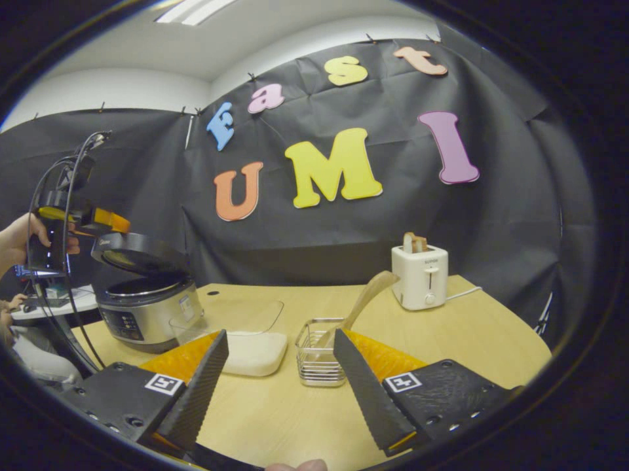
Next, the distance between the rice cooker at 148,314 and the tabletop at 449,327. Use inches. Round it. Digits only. 25
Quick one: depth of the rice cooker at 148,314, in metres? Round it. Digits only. 0.28
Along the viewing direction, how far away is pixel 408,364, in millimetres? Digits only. 85
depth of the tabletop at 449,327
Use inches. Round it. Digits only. 15
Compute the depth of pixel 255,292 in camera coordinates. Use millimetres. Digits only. 842
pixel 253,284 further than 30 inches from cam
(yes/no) Yes
